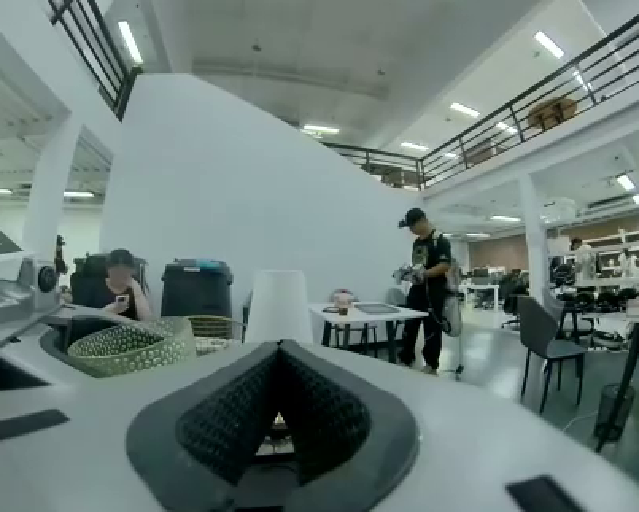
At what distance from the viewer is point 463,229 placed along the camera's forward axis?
6750mm

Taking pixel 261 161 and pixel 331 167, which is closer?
pixel 261 161

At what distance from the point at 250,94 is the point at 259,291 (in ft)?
22.58

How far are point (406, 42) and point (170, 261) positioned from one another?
6.05 metres

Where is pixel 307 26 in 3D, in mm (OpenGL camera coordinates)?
(-62, 4620, -3621)

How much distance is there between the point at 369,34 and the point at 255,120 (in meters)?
3.66

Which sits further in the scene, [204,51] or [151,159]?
[204,51]

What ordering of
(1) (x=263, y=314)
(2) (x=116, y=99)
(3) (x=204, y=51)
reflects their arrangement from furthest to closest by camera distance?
(3) (x=204, y=51) → (2) (x=116, y=99) → (1) (x=263, y=314)

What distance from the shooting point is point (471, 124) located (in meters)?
6.15

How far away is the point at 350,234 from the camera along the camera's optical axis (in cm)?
302.0

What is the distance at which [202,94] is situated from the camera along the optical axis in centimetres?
241.8

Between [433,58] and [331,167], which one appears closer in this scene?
[331,167]

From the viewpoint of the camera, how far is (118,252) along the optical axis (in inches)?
46.79

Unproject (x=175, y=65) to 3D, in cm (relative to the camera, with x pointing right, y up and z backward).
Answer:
(-270.4, 368.4, -327.5)

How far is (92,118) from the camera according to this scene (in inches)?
59.17

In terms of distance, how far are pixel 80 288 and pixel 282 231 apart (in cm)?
200.1

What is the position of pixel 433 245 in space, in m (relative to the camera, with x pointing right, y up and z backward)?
(1.098, 0.083, -2.276)

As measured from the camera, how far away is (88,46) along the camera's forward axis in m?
1.24

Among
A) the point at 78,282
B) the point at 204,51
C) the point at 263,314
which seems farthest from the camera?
the point at 204,51

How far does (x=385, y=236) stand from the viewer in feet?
10.62

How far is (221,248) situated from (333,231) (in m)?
1.32

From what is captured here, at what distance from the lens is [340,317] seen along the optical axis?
4.861 ft

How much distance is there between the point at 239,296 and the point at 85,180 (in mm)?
3598
